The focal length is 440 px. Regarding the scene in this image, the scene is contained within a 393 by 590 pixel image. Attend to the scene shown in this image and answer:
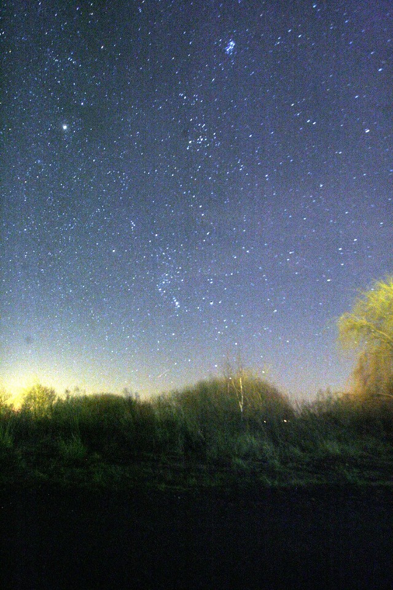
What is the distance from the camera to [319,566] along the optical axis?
15.0 ft

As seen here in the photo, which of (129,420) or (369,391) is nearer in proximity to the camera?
(129,420)

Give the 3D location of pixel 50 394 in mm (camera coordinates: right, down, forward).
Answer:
(-5106, 3472, 15461)

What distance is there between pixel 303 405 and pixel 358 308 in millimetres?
4930

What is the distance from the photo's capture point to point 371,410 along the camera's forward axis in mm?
14938

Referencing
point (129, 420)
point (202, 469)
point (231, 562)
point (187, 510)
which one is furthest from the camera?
point (129, 420)

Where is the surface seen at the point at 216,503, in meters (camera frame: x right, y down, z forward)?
(0.30, 3.16, 6.72)

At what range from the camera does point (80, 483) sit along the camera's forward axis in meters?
7.48

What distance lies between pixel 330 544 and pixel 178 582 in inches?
78.1

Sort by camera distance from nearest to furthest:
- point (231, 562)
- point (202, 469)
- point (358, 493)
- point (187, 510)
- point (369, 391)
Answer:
point (231, 562) < point (187, 510) < point (358, 493) < point (202, 469) < point (369, 391)

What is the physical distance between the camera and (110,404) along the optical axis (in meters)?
15.0

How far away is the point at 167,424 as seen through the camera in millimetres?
12648

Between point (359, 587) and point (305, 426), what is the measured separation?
913cm

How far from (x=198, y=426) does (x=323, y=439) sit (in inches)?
134

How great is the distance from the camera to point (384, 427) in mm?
13727

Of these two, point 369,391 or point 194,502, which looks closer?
point 194,502

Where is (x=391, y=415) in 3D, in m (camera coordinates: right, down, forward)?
(6.37, 3.94, 14.44)

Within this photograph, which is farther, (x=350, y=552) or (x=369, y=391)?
(x=369, y=391)

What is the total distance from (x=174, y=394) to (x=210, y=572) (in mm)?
11884

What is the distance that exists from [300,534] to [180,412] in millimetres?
8341

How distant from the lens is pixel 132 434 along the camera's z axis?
1140cm

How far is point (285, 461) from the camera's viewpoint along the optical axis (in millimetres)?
9719

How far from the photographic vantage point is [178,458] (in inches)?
386
